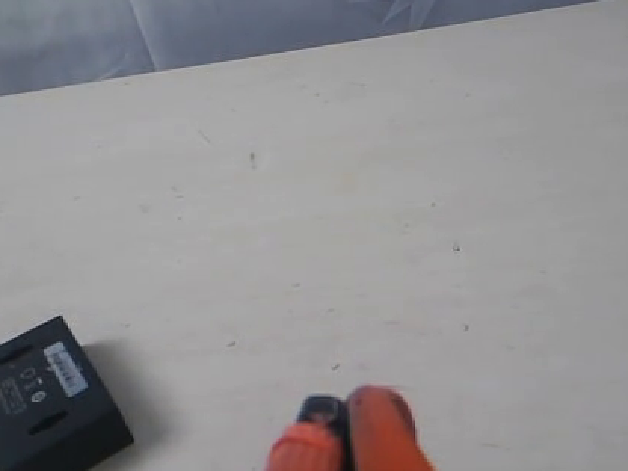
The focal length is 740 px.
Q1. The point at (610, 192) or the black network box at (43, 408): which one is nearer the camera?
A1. the black network box at (43, 408)

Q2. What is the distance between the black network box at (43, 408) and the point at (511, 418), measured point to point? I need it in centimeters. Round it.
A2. ~20 centimeters

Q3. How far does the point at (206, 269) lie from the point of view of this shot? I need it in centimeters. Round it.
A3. ~43 centimeters

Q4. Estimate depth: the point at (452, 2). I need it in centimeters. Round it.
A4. ~69 centimeters

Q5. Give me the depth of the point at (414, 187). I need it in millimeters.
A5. ~457 millimeters

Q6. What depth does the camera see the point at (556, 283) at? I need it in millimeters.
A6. ~366 millimeters

